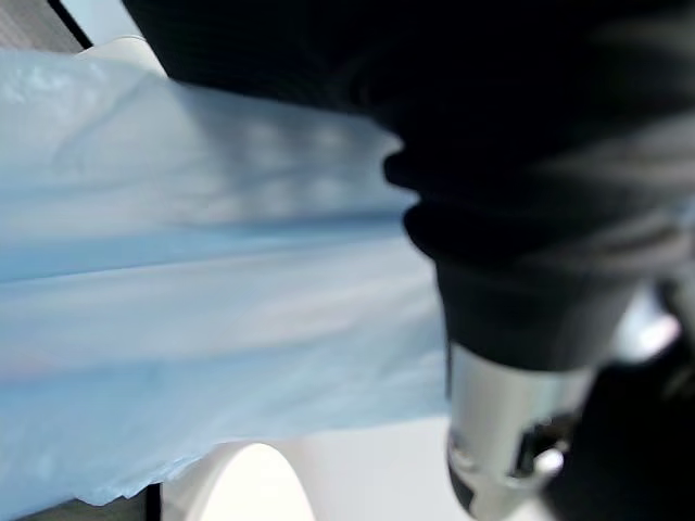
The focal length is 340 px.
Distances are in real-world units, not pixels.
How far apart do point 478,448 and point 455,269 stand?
10.0 cm

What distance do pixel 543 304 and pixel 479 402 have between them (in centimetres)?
6.2

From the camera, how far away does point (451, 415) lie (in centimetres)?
14.2

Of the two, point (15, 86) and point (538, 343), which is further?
point (15, 86)

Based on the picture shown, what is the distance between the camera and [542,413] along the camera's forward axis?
11.1 centimetres

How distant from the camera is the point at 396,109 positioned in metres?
0.07

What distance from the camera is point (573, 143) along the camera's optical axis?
6.5cm

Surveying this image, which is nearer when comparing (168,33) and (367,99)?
(367,99)

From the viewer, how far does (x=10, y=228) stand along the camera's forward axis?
0.15m

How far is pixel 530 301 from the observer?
82 mm

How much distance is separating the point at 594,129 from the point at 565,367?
0.06 m

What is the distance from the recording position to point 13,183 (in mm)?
142

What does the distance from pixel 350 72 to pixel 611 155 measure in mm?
57

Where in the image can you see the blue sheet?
[207, 294]

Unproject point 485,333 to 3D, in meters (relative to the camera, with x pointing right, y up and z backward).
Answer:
(0.037, -0.015, -0.096)

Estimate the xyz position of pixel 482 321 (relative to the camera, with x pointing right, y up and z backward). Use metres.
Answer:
(0.035, -0.011, -0.094)

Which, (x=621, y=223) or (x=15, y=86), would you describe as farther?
(x=15, y=86)

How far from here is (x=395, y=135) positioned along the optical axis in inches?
3.26
